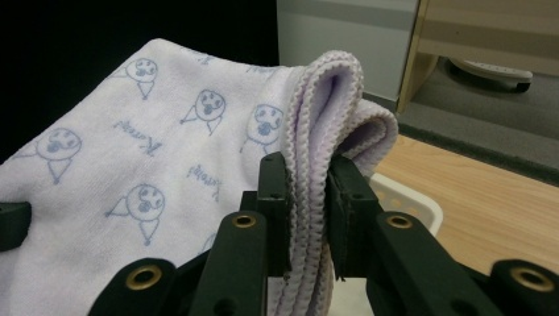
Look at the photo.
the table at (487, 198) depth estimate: 332 mm.
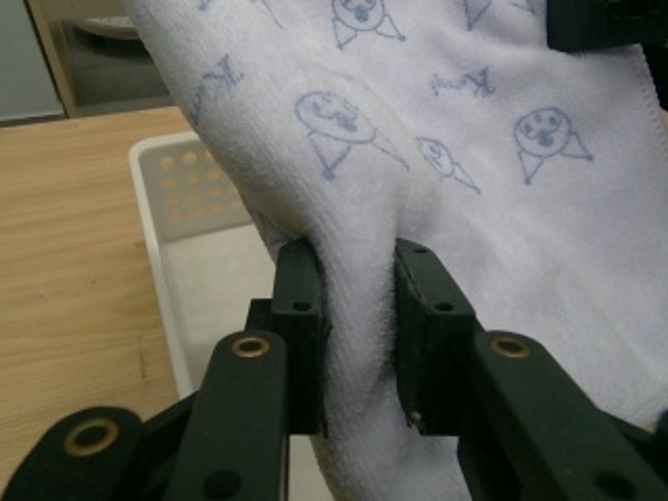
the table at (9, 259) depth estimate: 302 mm.
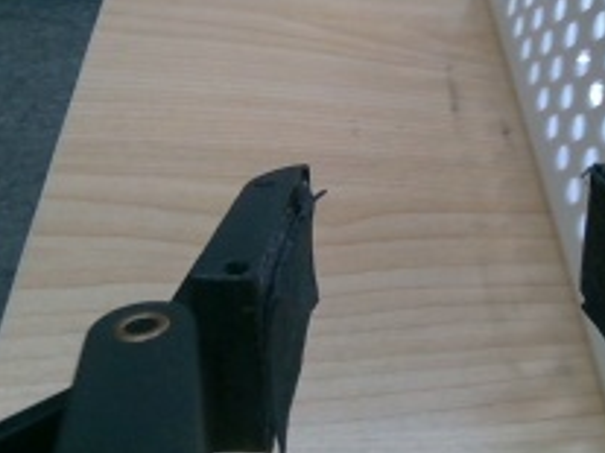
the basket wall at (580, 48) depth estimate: 195 mm.
